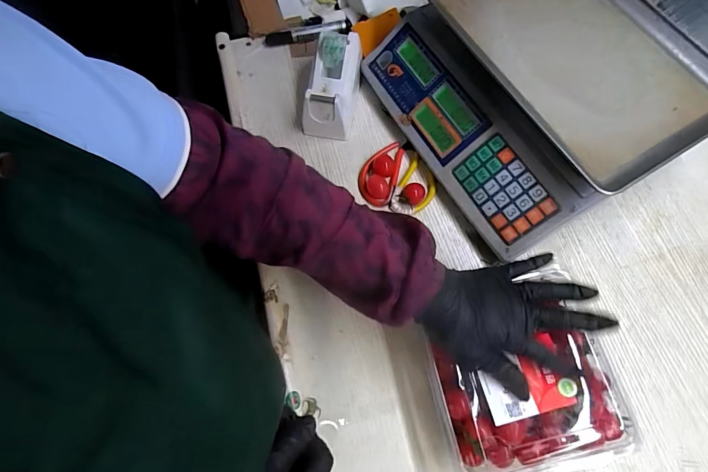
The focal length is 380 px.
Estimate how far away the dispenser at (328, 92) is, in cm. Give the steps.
Edge pixels: (340, 33), (323, 138)
Real span ≈ 14.2 cm
Span in the image = sqrt((340 - 323)^2 + (138 - 33)^2) = 106 px
Depth = focal length * real span / span in the image = 380 * 14.2 / 106 = 50.9 cm
